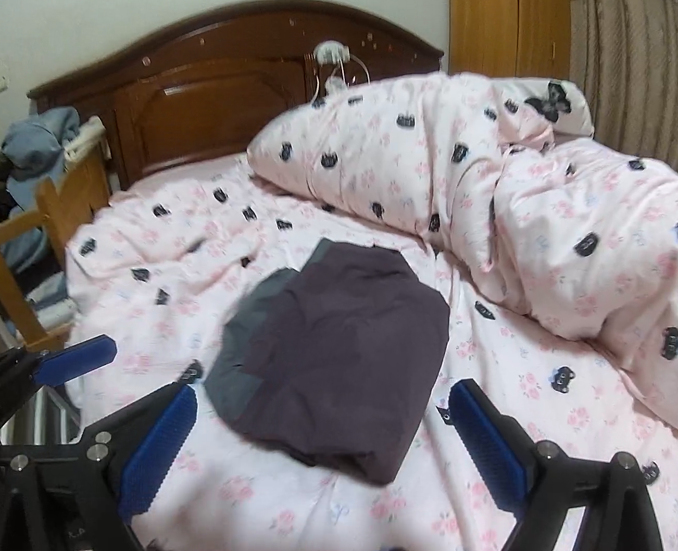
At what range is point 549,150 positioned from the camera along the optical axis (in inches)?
22.13

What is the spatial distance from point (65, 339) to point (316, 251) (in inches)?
22.20

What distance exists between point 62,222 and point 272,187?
1.444 ft

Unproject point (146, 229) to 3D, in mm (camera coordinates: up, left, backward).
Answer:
(75, 298, -431)

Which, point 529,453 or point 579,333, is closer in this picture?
point 529,453

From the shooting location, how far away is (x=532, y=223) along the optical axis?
311mm

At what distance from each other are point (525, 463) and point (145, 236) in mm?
512

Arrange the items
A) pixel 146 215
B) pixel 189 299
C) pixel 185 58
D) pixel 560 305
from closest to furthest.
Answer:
pixel 560 305
pixel 189 299
pixel 146 215
pixel 185 58

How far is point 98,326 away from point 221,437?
217mm

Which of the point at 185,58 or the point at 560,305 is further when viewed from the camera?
the point at 185,58

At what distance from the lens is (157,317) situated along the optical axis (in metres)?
0.31

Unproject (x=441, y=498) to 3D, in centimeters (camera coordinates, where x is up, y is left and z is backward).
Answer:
(-17.1, -8.3, -19.6)

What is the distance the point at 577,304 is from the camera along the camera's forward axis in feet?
0.88

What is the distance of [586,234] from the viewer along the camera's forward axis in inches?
10.40

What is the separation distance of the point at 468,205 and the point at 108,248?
1.716 feet

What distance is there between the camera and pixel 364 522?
18.3cm

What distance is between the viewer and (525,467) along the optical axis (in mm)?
63

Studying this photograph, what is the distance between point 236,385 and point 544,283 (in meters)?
0.32

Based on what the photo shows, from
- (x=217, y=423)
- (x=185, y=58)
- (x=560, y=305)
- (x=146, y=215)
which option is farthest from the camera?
(x=185, y=58)

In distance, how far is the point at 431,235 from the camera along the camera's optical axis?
0.47 meters

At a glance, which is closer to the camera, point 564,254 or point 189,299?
point 564,254

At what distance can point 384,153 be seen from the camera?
478mm

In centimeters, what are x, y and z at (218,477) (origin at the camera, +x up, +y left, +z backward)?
(-15.8, 9.3, -20.3)
